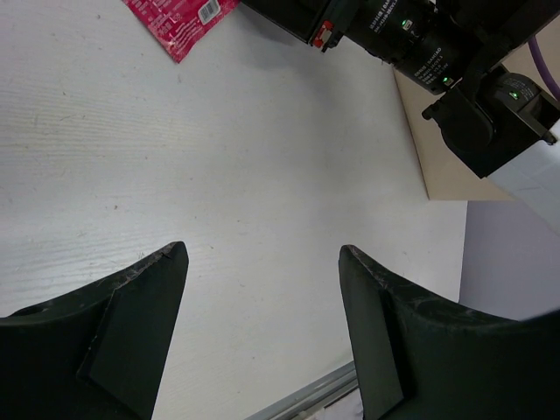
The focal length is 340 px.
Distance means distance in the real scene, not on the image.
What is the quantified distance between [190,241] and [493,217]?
2.149ft

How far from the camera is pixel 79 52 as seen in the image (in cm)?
23.8

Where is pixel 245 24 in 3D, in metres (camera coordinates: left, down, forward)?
(0.026, -0.176, 0.319)

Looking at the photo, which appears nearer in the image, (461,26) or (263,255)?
(461,26)

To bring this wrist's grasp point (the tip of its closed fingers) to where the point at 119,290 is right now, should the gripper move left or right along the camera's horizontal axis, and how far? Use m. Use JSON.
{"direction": "left", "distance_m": 0.036}

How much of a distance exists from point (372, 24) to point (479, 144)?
13.1 cm

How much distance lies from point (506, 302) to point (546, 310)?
6.7 centimetres

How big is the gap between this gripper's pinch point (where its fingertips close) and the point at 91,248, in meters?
0.171

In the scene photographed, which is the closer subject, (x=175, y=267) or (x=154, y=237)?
(x=175, y=267)

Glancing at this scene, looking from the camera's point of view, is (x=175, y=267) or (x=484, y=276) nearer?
(x=175, y=267)

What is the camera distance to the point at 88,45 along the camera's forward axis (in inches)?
9.50

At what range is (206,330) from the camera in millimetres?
331

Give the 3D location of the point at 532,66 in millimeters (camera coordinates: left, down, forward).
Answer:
(-287, -162, 377)

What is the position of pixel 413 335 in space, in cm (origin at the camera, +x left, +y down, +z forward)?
(-2.9, 2.5, 7.0)

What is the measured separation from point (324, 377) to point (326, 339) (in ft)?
0.176

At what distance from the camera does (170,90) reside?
0.282 meters

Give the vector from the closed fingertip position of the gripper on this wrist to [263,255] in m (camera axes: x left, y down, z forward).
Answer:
(0.005, 0.027, 0.216)

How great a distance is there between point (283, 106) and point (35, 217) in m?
0.243

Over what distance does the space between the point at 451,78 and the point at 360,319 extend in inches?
10.28

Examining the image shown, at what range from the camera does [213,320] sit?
335 mm

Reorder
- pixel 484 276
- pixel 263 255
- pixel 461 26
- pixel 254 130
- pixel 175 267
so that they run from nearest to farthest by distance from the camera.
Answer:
pixel 175 267 → pixel 461 26 → pixel 254 130 → pixel 263 255 → pixel 484 276

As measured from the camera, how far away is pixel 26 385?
0.059 meters

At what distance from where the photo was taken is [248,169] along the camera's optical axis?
341 mm

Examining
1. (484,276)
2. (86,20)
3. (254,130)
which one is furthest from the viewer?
(484,276)

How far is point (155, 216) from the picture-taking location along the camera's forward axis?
28.6cm

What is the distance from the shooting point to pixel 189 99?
29.3 centimetres

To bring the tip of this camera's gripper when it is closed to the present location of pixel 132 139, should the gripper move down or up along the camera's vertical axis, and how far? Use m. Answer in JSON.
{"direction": "up", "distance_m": 0.075}
